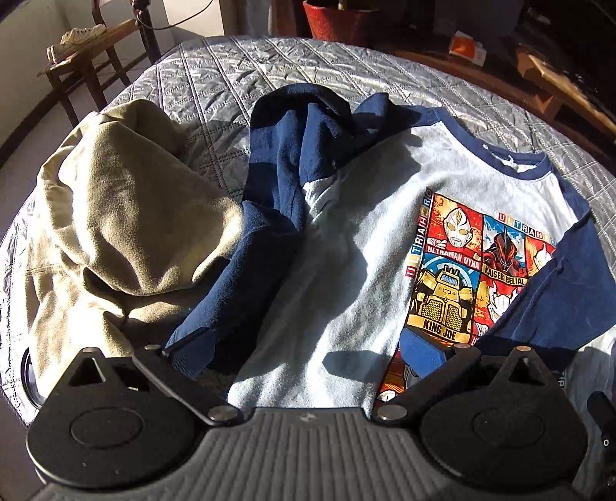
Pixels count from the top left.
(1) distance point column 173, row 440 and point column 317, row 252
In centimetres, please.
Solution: 16.4 centimetres
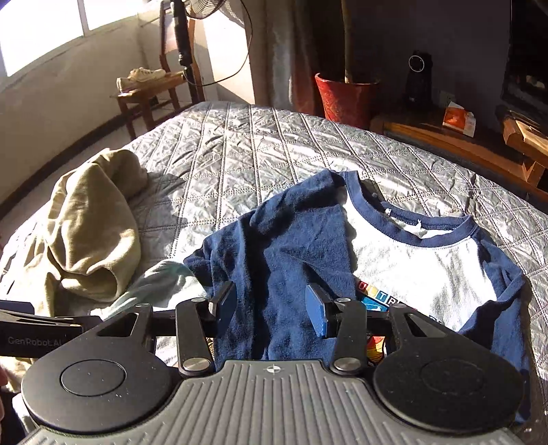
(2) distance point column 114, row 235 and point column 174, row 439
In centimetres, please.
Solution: 27.7 centimetres
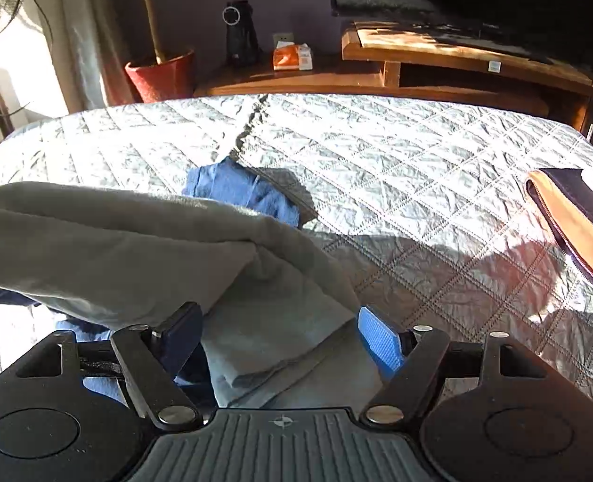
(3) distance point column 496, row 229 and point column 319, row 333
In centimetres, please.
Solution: 23.2 centimetres
